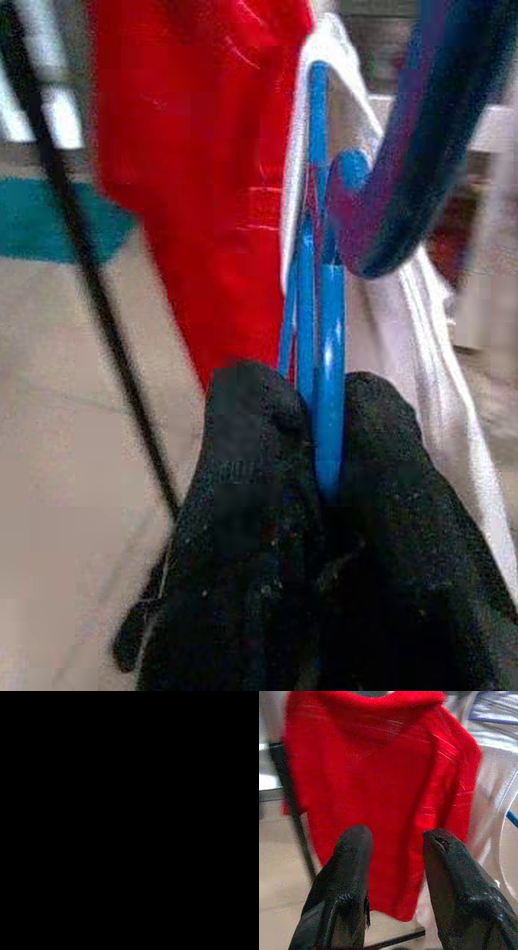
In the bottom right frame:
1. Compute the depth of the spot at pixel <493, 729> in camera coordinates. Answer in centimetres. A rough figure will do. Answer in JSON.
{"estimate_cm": 45}
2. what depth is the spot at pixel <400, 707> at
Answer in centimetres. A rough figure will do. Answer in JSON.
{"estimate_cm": 25}
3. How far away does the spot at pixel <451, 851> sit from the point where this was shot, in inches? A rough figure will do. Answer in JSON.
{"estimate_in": 3}
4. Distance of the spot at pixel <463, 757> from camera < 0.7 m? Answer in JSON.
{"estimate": true}
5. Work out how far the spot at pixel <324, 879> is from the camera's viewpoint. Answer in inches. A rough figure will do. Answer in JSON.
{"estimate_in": 3}
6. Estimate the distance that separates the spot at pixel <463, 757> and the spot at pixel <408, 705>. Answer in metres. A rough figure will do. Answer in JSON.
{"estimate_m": 0.09}
